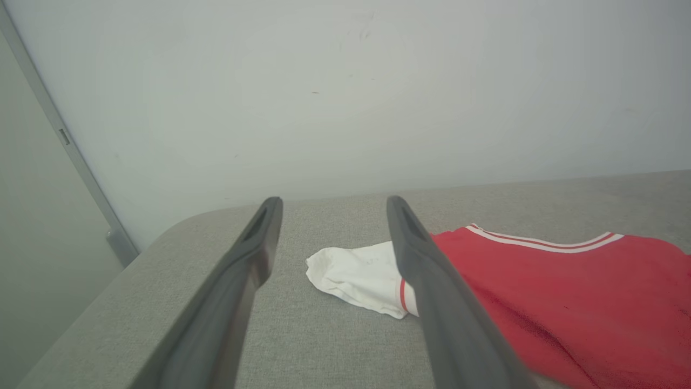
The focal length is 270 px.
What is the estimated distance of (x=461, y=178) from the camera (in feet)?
2.000

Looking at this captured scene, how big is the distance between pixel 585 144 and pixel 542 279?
19.78 inches

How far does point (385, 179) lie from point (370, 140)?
101 millimetres

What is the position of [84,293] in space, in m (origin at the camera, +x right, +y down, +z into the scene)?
(-0.633, 0.265, 0.614)

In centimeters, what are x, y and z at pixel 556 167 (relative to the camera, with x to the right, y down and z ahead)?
(49.0, -4.1, 58.6)

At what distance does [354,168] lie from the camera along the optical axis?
0.614 m

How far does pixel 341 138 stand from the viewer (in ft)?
1.912

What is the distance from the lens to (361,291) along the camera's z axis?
263 mm

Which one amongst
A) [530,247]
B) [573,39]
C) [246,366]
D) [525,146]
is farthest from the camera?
[525,146]

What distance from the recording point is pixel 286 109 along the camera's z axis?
56.2cm

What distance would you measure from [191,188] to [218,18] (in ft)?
1.301

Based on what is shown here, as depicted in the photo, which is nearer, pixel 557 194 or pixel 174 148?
pixel 557 194

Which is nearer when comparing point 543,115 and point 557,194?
point 557,194

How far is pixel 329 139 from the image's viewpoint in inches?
23.09

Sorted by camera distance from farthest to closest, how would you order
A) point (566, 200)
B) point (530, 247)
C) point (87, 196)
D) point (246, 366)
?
point (87, 196) → point (566, 200) → point (530, 247) → point (246, 366)

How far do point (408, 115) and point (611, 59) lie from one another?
40.7cm

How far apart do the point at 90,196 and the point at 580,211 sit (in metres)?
1.015

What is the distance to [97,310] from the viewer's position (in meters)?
0.306

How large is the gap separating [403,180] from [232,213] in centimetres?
37.5

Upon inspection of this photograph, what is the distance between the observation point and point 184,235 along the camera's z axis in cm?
42.4

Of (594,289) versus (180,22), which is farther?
(180,22)

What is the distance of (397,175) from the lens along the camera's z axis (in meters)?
0.614

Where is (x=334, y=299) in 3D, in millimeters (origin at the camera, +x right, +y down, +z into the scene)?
(-8, 114, 264)
